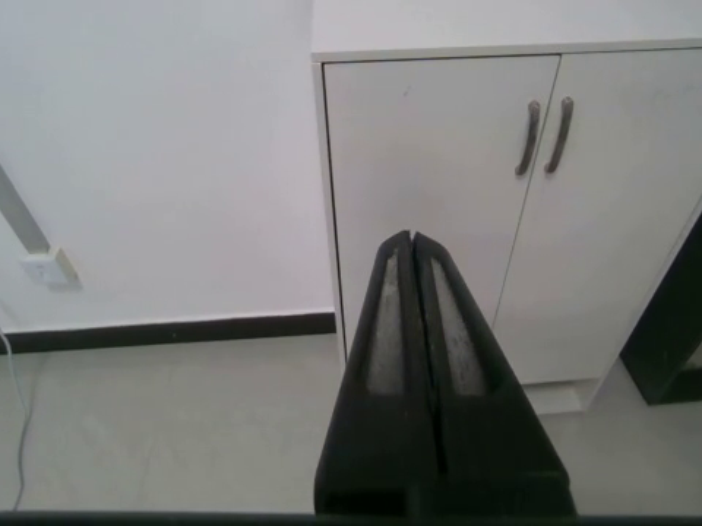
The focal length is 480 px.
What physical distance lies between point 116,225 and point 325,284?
0.372m

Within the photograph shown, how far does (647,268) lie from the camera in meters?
0.606

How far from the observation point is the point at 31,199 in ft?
2.526

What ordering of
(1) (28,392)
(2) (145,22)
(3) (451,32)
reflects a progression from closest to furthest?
(3) (451,32)
(2) (145,22)
(1) (28,392)

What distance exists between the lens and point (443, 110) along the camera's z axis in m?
0.438

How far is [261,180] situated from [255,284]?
0.764ft

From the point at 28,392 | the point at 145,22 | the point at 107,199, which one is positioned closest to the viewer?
the point at 145,22

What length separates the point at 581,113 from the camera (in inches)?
17.78

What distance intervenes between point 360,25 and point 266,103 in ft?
0.925

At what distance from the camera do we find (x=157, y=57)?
2.088ft

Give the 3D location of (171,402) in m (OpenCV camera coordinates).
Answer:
(-0.340, 0.266, 0.924)

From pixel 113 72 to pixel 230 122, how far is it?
6.17 inches

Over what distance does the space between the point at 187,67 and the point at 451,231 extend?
411 mm

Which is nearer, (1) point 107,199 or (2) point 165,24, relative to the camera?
(2) point 165,24

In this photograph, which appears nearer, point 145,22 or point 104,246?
point 145,22

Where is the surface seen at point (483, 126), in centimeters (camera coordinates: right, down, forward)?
(12.6, -13.1, 45.4)

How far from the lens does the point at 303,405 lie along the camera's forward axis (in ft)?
2.983

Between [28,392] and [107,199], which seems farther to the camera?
[28,392]

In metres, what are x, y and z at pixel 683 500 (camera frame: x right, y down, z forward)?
(0.555, 0.397, 0.765)

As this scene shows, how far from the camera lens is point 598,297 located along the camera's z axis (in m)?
0.643

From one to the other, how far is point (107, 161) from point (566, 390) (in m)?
0.877

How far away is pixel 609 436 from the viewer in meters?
0.845

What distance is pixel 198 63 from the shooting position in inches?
25.30
